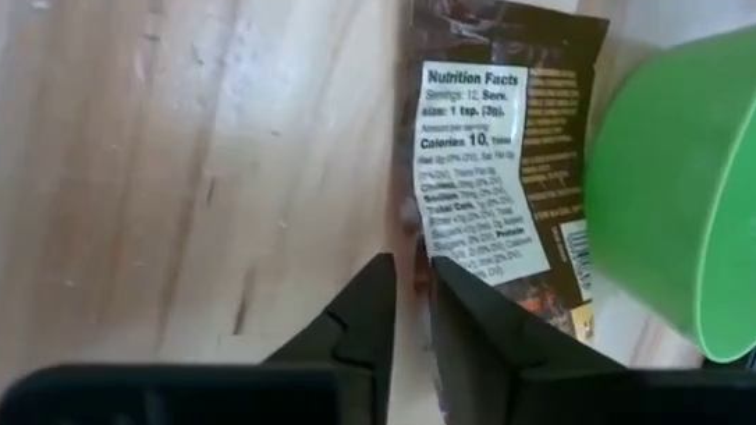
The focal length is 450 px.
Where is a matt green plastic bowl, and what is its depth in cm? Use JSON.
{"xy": [701, 174], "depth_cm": 11.6}
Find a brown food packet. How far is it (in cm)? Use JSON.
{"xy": [503, 55], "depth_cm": 12.4}
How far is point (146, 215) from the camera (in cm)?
8.7
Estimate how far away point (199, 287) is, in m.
0.096
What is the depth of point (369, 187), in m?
0.113
